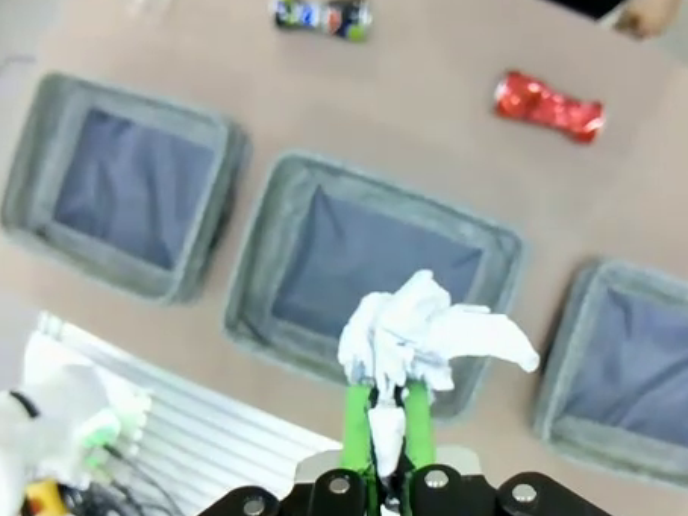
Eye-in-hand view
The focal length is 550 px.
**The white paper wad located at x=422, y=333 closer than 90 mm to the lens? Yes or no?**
no

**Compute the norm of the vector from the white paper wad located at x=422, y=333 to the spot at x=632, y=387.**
576 mm

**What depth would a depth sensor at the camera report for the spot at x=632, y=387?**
593 mm

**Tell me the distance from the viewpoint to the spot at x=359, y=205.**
634 mm

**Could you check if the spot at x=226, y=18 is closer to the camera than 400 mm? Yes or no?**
no

